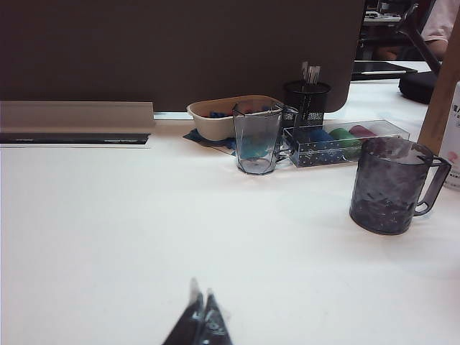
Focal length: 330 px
What lateral offset separates the dark mug from the gripper's fingertips? In m, please. -> right by 0.18 metres
What depth would a depth sensor at the camera report for the dark mug? In m, please. -> roughly 0.37 metres
